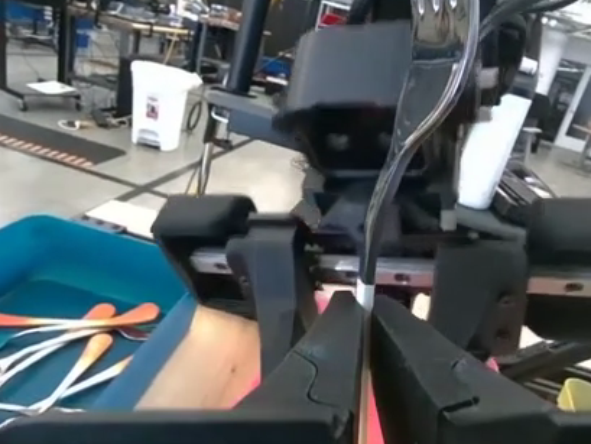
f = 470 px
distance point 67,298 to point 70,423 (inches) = 19.0
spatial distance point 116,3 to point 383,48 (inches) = 204.5
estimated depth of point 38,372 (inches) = 14.5
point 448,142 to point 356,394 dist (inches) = 4.6
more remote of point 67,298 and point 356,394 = point 67,298
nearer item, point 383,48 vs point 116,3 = point 383,48
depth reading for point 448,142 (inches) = 6.2
